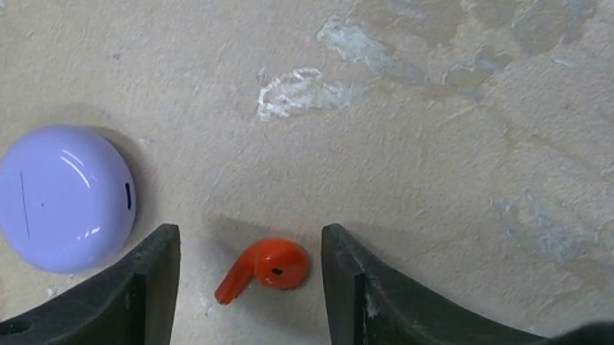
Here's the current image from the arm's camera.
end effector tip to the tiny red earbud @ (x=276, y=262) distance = 1.1 cm
